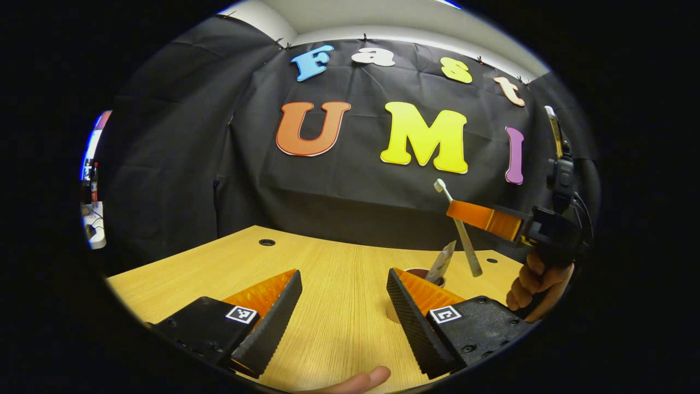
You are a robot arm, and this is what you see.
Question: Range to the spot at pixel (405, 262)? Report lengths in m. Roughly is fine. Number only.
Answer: 0.48

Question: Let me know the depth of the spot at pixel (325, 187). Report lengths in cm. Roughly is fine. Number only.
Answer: 62

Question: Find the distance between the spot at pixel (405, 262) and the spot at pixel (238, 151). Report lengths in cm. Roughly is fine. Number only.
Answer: 78

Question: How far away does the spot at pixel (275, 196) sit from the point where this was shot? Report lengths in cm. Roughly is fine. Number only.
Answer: 63

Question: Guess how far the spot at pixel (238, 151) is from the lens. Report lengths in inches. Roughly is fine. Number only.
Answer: 24

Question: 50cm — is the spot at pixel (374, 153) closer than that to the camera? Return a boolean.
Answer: False

